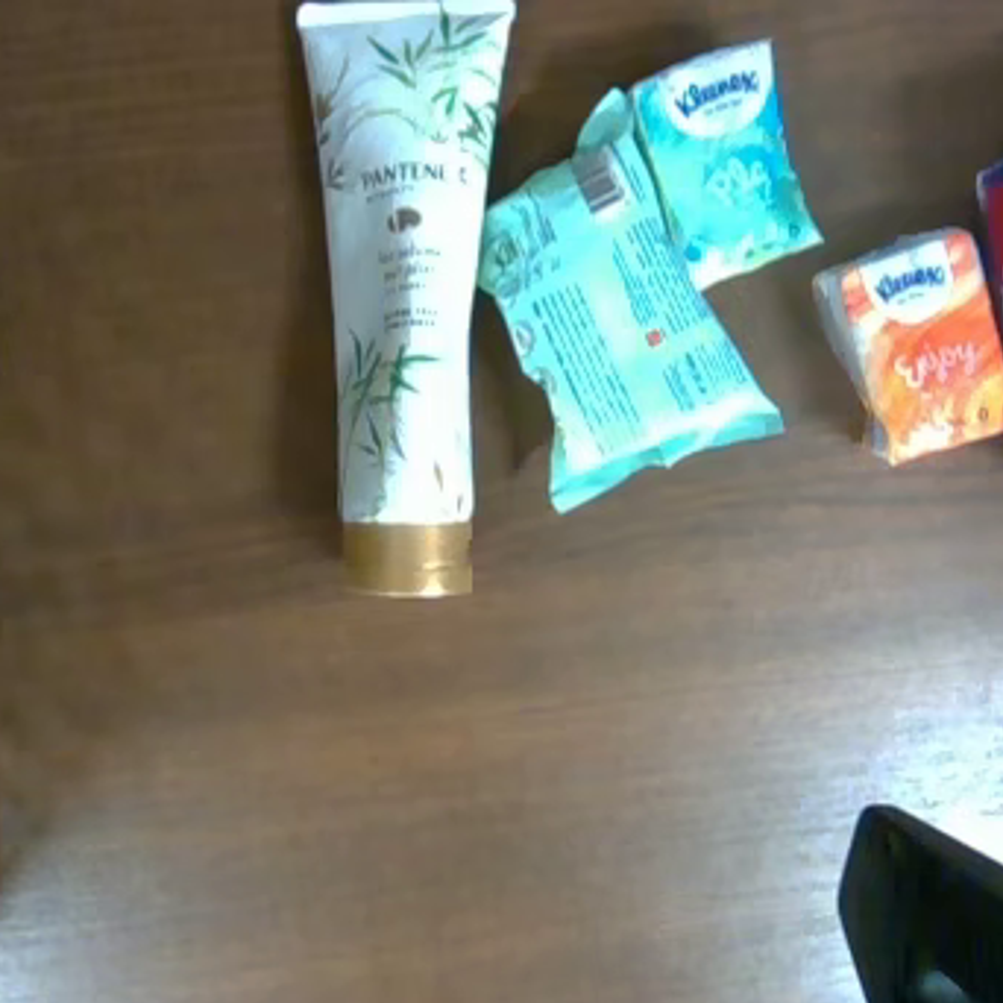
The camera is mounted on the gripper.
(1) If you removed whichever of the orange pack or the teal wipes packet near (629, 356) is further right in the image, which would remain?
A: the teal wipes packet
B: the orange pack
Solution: A
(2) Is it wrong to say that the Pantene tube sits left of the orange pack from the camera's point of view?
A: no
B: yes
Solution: A
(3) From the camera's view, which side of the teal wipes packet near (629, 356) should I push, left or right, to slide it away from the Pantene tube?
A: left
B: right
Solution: A
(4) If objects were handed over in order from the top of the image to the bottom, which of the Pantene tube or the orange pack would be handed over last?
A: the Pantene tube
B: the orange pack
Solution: B
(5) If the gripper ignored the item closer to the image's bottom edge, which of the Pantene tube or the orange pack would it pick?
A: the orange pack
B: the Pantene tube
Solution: B
